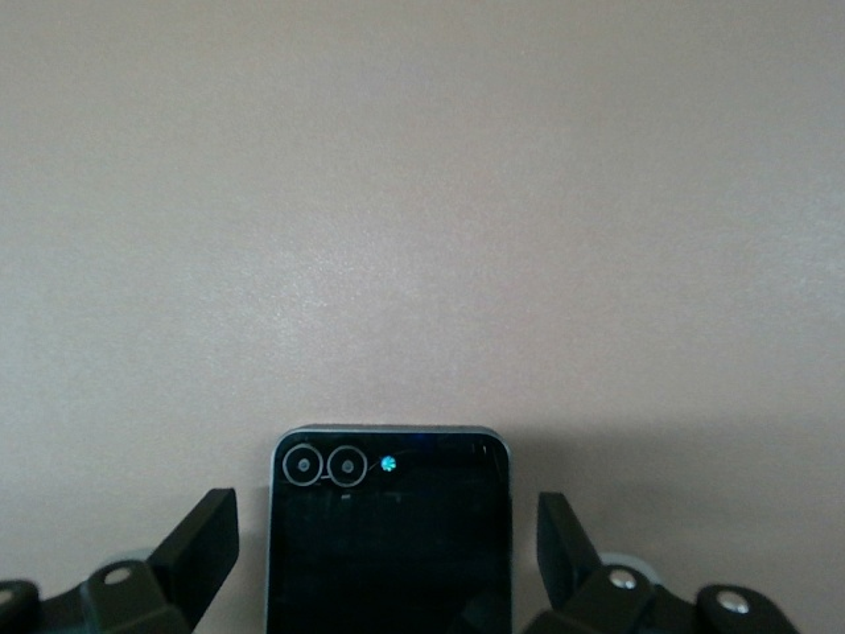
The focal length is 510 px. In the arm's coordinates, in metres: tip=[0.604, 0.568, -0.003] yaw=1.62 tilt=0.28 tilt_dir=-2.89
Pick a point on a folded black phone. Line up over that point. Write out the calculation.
Folded black phone: pixel (390, 530)
Where the gripper would land: (392, 505)
Offset right in the image ≈ 0.000 m
Offset up in the image ≈ -0.006 m
Image right, in the arm's axes = (cos(yaw), sin(yaw)) = (cos(1.62), sin(1.62)) = (-0.049, 0.999)
Image up, in the arm's axes = (-sin(yaw), cos(yaw)) = (-0.999, -0.049)
Move = offset right · image right + offset up · image up = 0.000 · (-0.049, 0.999) + (-0.006) · (-0.999, -0.049) = (0.006, 0.000) m
New position = tip + move = (0.604, 0.568) + (0.006, 0.000) = (0.610, 0.568) m
Length of the move = √(0.006² + 0.000²) = 0.006 m
Lined up before moving (within 0.02 m)? 0.006 < 0.02, so yes
